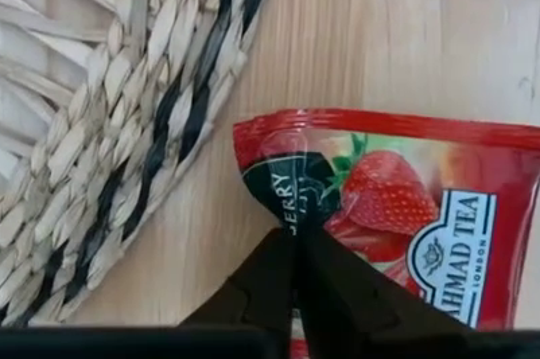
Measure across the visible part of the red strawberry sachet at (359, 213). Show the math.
Physical size ≈ 5.5 cm
Edge pixels: (264, 205), (528, 229)
Size in pixels = √((528 - 264)² + (229 - 205)²) = 265 px
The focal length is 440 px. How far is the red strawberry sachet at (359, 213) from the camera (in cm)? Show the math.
Depth = focal length × physical size / size in pixels = 440 × 5.5 / 265 = 9.1 cm
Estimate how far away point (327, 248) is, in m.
0.089
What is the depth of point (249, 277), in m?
0.076
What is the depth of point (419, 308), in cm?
6.4
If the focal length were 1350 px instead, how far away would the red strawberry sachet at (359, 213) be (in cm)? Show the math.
Depth = focal length × physical size / size in pixels = 1350 × 5.5 / 265 = 28.0 cm
